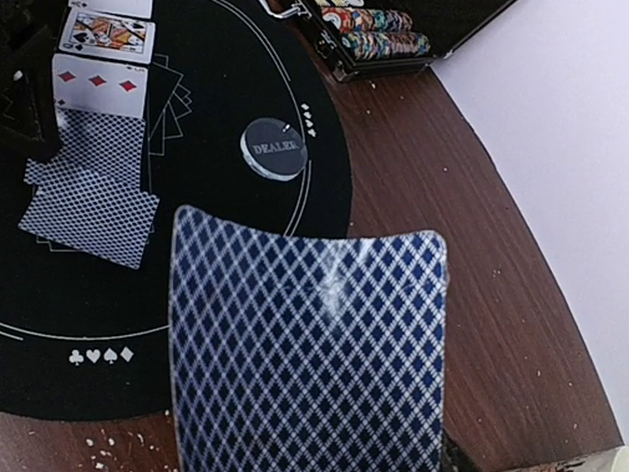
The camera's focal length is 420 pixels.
> Let me know the depth of the spot at pixel (182,335). (in m) Answer in a sentence.
Its depth is about 0.069 m.
> What margin of depth does the spot at pixel (304,64) have over the spot at pixel (201,356)? (in m) Answer in a sentence.
That's about 0.372 m.
> Hey, which is nearer the camera, the spot at pixel (21,458) or the spot at pixel (188,336)? Tell me briefly.
The spot at pixel (188,336).
> Which is farther out, the spot at pixel (505,168) or the spot at pixel (463,329)? Answer in a sentence.
That would be the spot at pixel (505,168).
> how far the spot at pixel (304,64) from the spot at pixel (505,168)
(in m) Answer in a sentence.
The distance is about 0.341 m.
